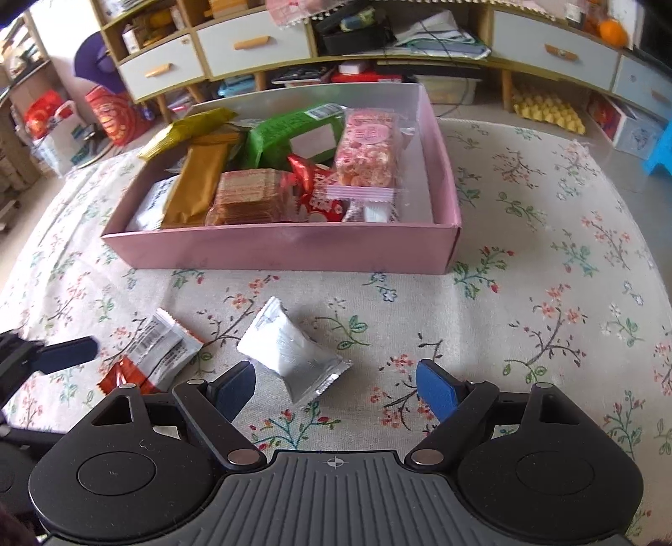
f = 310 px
further back: the orange packet at [156, 353] or pixel [538, 155]: pixel [538, 155]
the silver packet at [294, 353] depth (from camera) (cm): 15.4
pixel [466, 213] depth estimate (cm): 21.0
camera depth of pixel [594, 400] (cm): 12.8
